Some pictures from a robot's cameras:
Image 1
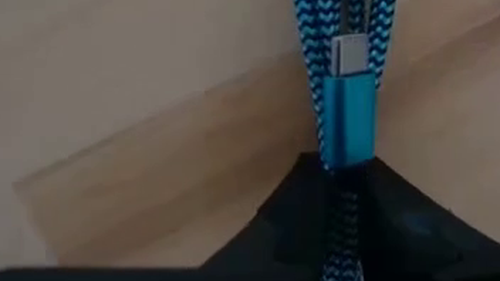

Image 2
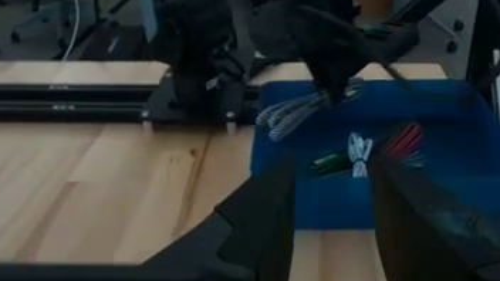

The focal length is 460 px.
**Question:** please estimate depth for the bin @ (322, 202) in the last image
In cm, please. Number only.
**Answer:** 42.0

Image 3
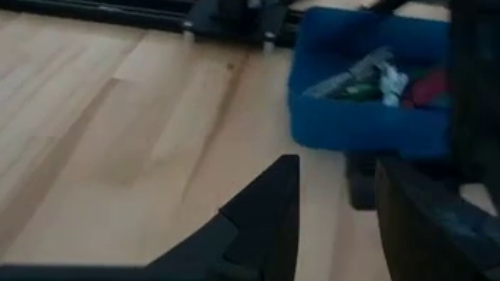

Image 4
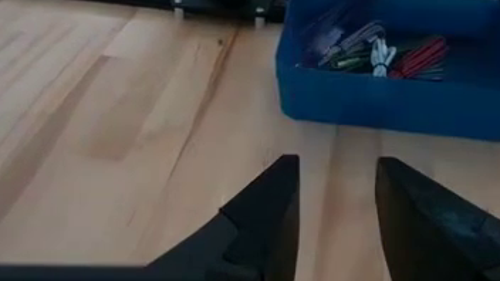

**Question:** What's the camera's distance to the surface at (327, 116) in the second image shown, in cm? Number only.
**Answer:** 56.8

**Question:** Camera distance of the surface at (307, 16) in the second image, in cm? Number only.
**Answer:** 39.3

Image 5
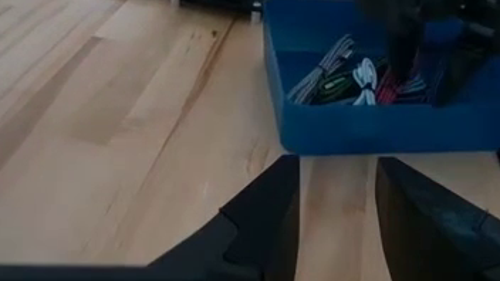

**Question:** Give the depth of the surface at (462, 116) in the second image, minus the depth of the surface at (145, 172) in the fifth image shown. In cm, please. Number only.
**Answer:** 12.7

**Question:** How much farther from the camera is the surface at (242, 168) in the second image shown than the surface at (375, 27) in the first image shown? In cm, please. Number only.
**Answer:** 44.0

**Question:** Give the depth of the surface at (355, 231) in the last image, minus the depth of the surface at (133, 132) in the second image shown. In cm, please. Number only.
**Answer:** -22.9

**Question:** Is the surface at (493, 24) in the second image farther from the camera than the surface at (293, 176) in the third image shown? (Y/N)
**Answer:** Y

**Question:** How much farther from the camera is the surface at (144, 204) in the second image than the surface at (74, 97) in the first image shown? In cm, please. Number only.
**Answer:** 37.8

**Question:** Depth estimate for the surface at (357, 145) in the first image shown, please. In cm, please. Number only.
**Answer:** 8.6

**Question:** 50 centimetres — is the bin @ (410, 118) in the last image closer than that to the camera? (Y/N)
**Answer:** Y

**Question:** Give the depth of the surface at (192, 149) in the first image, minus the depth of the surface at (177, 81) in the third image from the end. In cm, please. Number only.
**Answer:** -42.7

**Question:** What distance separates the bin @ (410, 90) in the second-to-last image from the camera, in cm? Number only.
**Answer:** 40.8

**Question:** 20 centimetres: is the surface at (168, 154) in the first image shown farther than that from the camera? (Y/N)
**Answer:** N

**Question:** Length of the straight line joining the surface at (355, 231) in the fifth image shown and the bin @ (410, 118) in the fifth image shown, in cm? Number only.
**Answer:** 11.4

